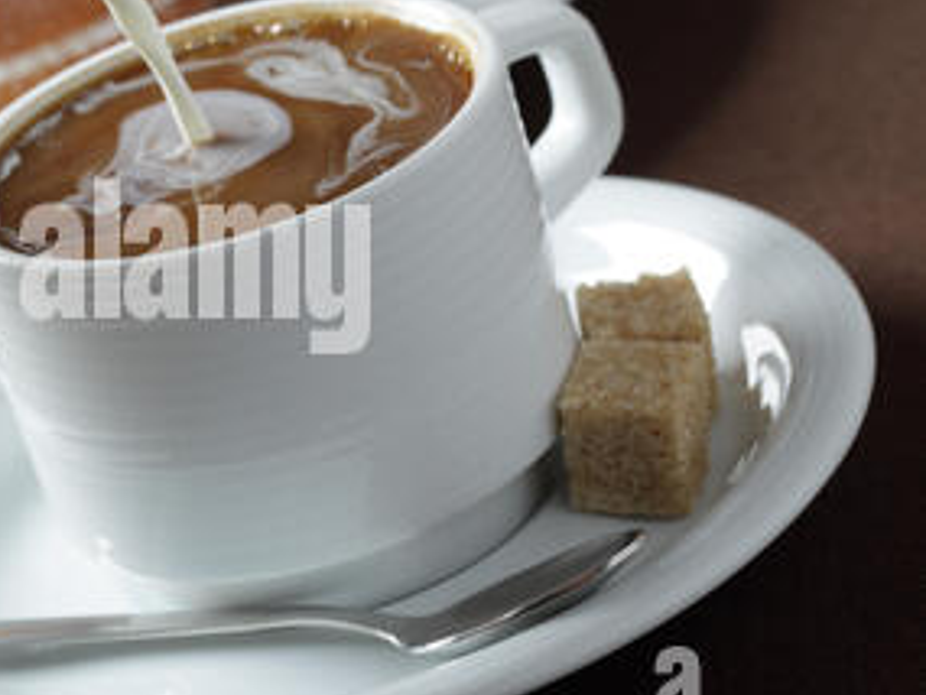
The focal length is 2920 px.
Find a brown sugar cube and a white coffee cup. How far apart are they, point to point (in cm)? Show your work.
Brown sugar cube: pixel (638, 427), depth ≈ 38.5 cm
White coffee cup: pixel (287, 414), depth ≈ 37.5 cm
Gap in the image plane ≈ 4.7 cm
Depth gap = 38.5 - 37.5 = 1.0 cm
Straight-line distance = √(gap in the image plane² + depth gap²) = √(4.7² + 1.0²) = 4.8 cm
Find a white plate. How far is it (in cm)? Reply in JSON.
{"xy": [303, 686], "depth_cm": 38.3}
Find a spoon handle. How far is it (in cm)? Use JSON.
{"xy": [144, 628], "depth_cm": 39.6}
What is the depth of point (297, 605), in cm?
38.9
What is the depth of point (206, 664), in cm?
39.2
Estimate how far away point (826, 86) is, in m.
0.497
